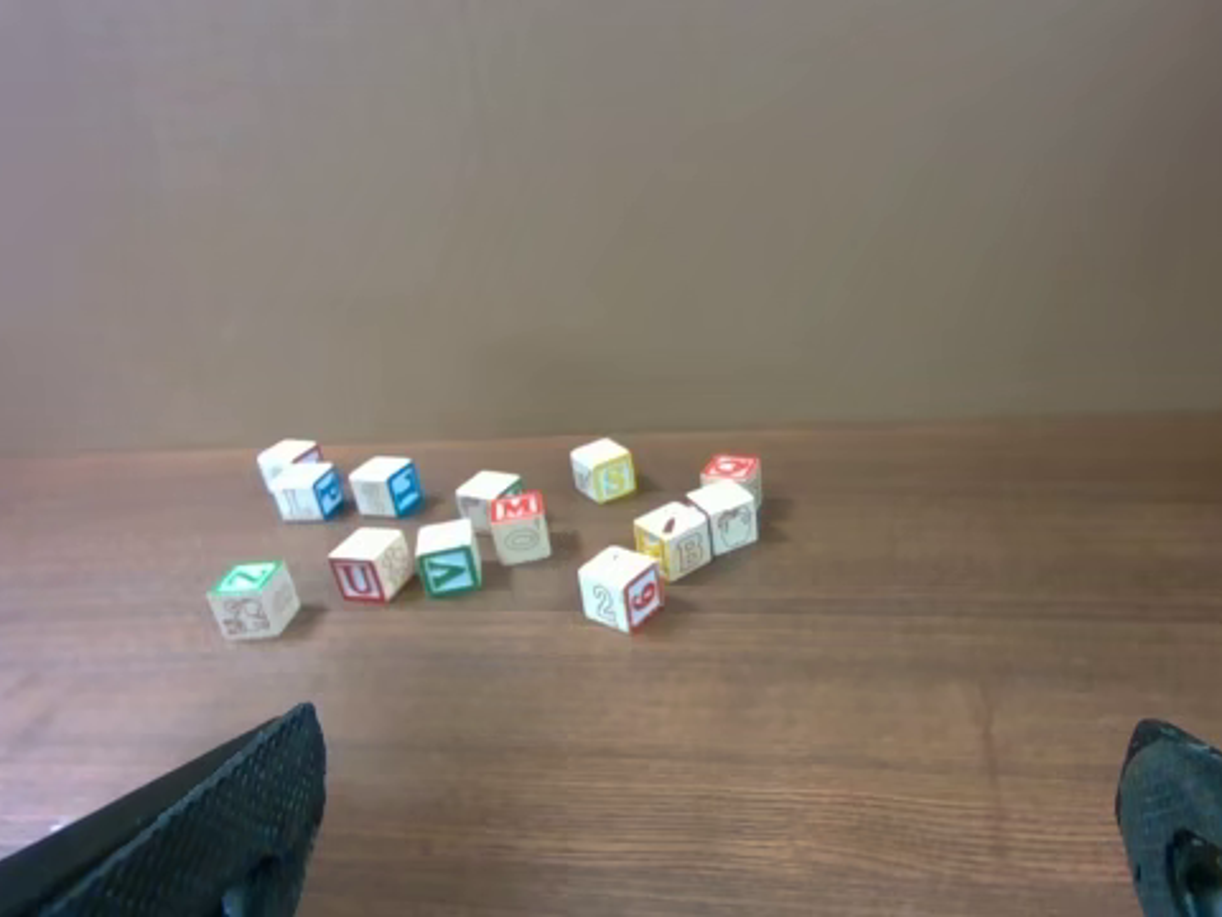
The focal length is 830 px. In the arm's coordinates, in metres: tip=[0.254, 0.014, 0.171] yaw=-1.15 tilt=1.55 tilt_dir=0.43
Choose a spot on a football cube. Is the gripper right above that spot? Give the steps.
Football cube: at (253, 597)
Going straight down, the gripper lands: below the picture
Gap right in the picture: about -0.264 m
Gap up in the picture: about 0.285 m
Picture right, in the arm's axes = (cos(yaw), sin(yaw)) = (cos(-1.15), sin(-1.15)) = (0.408, -0.913)
Picture up, in the arm's axes = (-sin(yaw), cos(yaw)) = (0.913, 0.408)
Move = gap right * picture right + gap up * picture up = -0.264 * (0.408, -0.913) + 0.285 * (0.913, 0.408) = (0.152, 0.357) m
Target = tip + move = (0.254, 0.014) + (0.152, 0.357) = (0.406, 0.371) m
Length of the move = sqrt(0.152^2 + 0.357^2) = 0.388 m
Lined up (within 0.02 m)? 0.388 >= 0.02, so no
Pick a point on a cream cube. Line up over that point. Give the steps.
Cream cube: at (619, 576)
Going straight down, the gripper lands: below the picture
Gap right in the picture: about -0.066 m
Gap up in the picture: about 0.277 m
Picture right, in the arm's axes = (cos(yaw), sin(yaw)) = (cos(-1.15), sin(-1.15)) = (0.408, -0.913)
Picture up, in the arm's axes = (-sin(yaw), cos(yaw)) = (0.913, 0.408)
Move = gap right * picture right + gap up * picture up = -0.066 * (0.408, -0.913) + 0.277 * (0.913, 0.408) = (0.226, 0.173) m
Target = tip + move = (0.254, 0.014) + (0.226, 0.173) = (0.480, 0.187) m
Length of the move = sqrt(0.226^2 + 0.173^2) = 0.285 m
Lined up before moving (within 0.02 m)? 0.285 >= 0.02, so no
